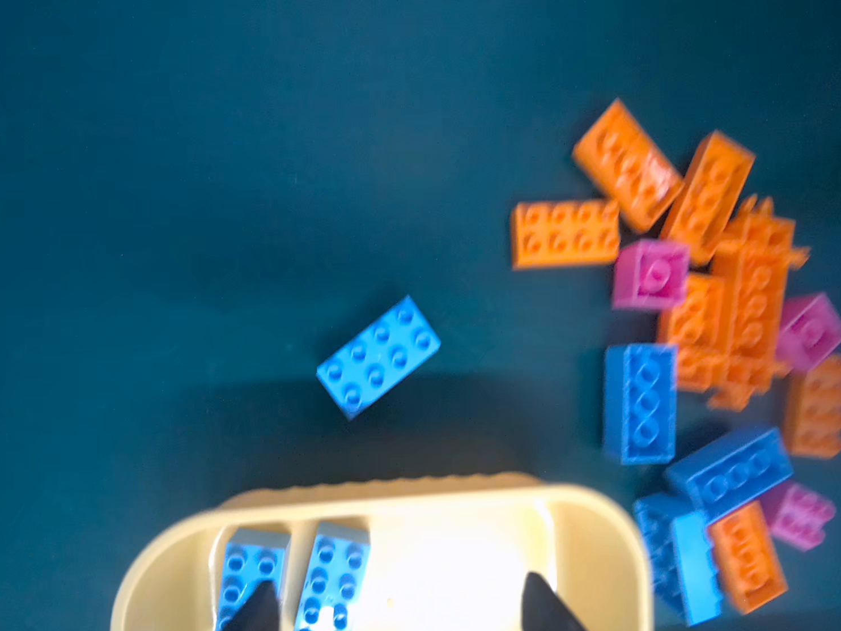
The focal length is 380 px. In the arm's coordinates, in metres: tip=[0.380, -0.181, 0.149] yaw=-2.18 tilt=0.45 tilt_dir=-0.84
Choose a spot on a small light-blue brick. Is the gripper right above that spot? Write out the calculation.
Small light-blue brick: pixel (743, 464)
Where the gripper would land: (368, 454)
Gap right in the picture ≈ 0.233 m
Gap up in the picture ≈ -0.006 m
Picture right, in the arm's axes = (cos(yaw), sin(yaw)) = (cos(-2.18), sin(-2.18)) = (-0.572, -0.820)
Picture up, in the arm's axes = (-sin(yaw), cos(yaw)) = (0.820, -0.572)
Move = gap right · picture right + gap up · picture up = 0.233 · (-0.572, -0.820) + (-0.006) · (0.820, -0.572) = (-0.138, -0.188) m
Goal = tip + move = (0.380, -0.181) + (-0.138, -0.188) = (0.242, -0.369) m
Distance to move = √((-0.138)² + (-0.188)²) = 0.233 m
Lined up (within 0.02 m)? 0.233 ≥ 0.02, so no
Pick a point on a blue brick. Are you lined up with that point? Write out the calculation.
Blue brick: pixel (395, 343)
Where the gripper would land: (368, 454)
Gap right in the picture ≈ 0.014 m
Gap up in the picture ≈ 0.062 m
Picture right, in the arm's axes = (cos(yaw), sin(yaw)) = (cos(-2.18), sin(-2.18)) = (-0.572, -0.820)
Picture up, in the arm's axes = (-sin(yaw), cos(yaw)) = (0.820, -0.572)
Move = gap right · picture right + gap up · picture up = 0.014 · (-0.572, -0.820) + 0.062 · (0.820, -0.572) = (0.043, -0.047) m
Goal = tip + move = (0.380, -0.181) + (0.043, -0.047) = (0.423, -0.228) m
Distance to move = √(0.043² + (-0.047)²) = 0.064 m
Lined up (within 0.02 m)? 0.064 ≥ 0.02, so no
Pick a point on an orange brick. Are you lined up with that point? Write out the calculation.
Orange brick: pixel (615, 154)
Where the gripper would land: (368, 454)
Gap right in the picture ≈ 0.148 m
Gap up in the picture ≈ 0.169 m
Picture right, in the arm's axes = (cos(yaw), sin(yaw)) = (cos(-2.18), sin(-2.18)) = (-0.572, -0.820)
Picture up, in the arm's axes = (-sin(yaw), cos(yaw)) = (0.820, -0.572)
Move = gap right · picture right + gap up · picture up = 0.148 · (-0.572, -0.820) + 0.169 · (0.820, -0.572) = (0.054, -0.218) m
Goal = tip + move = (0.380, -0.181) + (0.054, -0.218) = (0.434, -0.399) m
Distance to move = √(0.054² + (-0.218)²) = 0.225 m
Lined up (within 0.02 m)? 0.225 ≥ 0.02, so no
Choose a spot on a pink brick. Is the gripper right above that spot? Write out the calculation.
Pink brick: pixel (652, 263)
Where the gripper would land: (368, 454)
Gap right in the picture ≈ 0.168 m
Gap up in the picture ≈ 0.107 m
Picture right, in the arm's axes = (cos(yaw), sin(yaw)) = (cos(-2.18), sin(-2.18)) = (-0.572, -0.820)
Picture up, in the arm's axes = (-sin(yaw), cos(yaw)) = (0.820, -0.572)
Move = gap right · picture right + gap up · picture up = 0.168 · (-0.572, -0.820) + 0.107 · (0.820, -0.572) = (-0.008, -0.199) m
Goal = tip + move = (0.380, -0.181) + (-0.008, -0.199) = (0.372, -0.380) m
Distance to move = √((-0.008)² + (-0.199)²) = 0.199 m
Lined up (within 0.02 m)? 0.199 ≥ 0.02, so no
